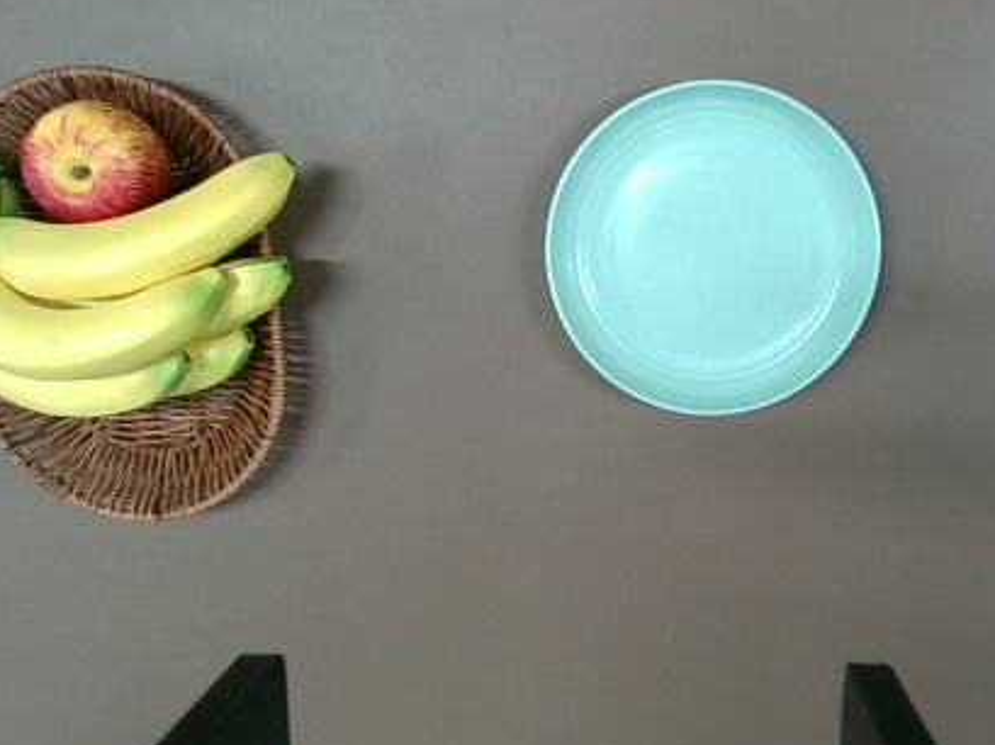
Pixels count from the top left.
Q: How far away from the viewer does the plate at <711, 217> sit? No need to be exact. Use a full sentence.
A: From where the picture was taken, the plate at <711, 217> is about 23 inches away.
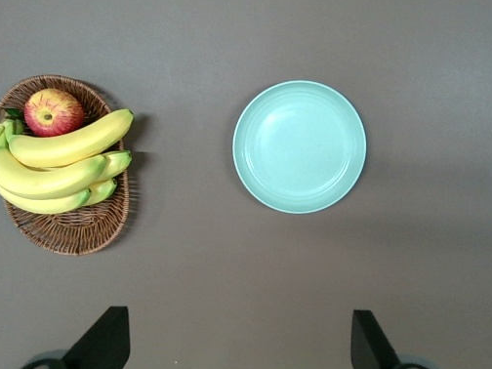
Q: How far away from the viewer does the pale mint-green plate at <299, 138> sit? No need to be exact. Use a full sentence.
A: From where the picture was taken, the pale mint-green plate at <299, 138> is about 23 inches away.
